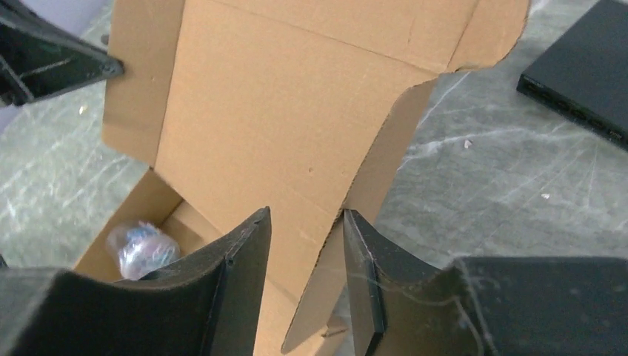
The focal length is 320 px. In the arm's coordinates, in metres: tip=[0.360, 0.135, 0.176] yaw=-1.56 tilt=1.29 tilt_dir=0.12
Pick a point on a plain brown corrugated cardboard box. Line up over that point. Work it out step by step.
Plain brown corrugated cardboard box: at (266, 99)
Going straight down, the gripper lands at: (378, 264)
Offset right in the picture ≈ -0.048 m
Offset up in the picture ≈ 0.101 m
Picture right, in the arm's axes = (cos(yaw), sin(yaw)) = (cos(-1.56), sin(-1.56)) = (0.011, -1.000)
Picture up, in the arm's axes = (-sin(yaw), cos(yaw)) = (1.000, 0.011)
Move = offset right · picture right + offset up · picture up = -0.048 · (0.011, -1.000) + 0.101 · (1.000, 0.011) = (0.100, 0.049) m
Target = tip + move = (0.360, 0.135) + (0.100, 0.049) = (0.460, 0.184) m
Distance to move = √(0.100² + 0.049²) = 0.111 m
Lined up already (within 0.02 m)? 0.111 ≥ 0.02, so no
